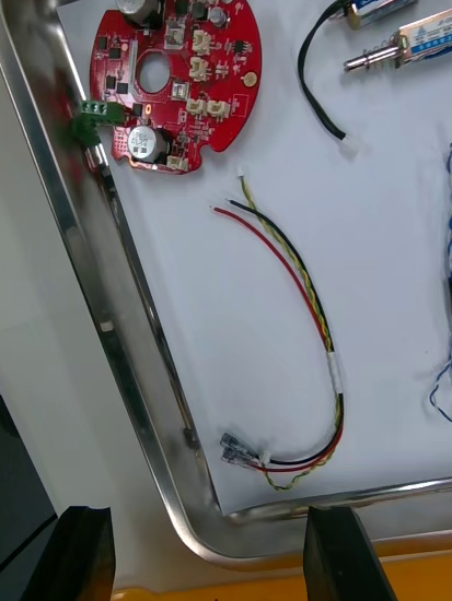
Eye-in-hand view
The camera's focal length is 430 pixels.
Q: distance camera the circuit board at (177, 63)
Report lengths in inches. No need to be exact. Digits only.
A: 8
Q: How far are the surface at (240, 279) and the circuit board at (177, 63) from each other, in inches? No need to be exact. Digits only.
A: 4
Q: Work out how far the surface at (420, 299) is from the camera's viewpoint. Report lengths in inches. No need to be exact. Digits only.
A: 9
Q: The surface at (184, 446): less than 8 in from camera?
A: No
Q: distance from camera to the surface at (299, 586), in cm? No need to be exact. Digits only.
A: 27
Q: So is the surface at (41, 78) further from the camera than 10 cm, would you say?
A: Yes
